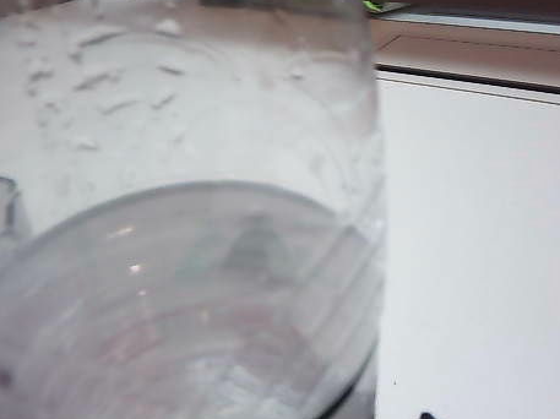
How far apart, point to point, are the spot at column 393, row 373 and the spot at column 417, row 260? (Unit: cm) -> ~7.3 cm
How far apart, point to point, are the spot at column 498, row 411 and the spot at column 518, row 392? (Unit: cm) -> ~1.3 cm
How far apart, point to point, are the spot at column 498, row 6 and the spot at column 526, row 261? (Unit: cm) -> ~36.9 cm
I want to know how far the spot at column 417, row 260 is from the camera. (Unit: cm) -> ~28.1 cm
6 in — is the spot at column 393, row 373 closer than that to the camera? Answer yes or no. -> no
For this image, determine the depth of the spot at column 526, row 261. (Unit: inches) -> ~10.8 in
